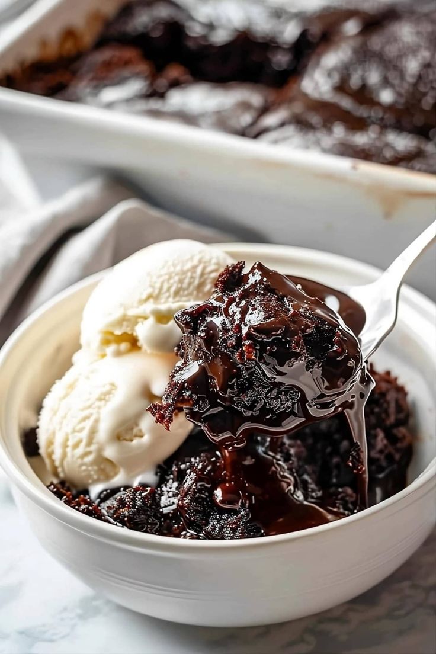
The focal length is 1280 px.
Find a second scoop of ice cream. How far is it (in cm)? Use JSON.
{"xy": [108, 420], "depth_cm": 39.8}
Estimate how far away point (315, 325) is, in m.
0.36
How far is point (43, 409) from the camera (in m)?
0.41
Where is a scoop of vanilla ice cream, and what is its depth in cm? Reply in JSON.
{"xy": [150, 296], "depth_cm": 41.2}
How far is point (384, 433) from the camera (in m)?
0.42
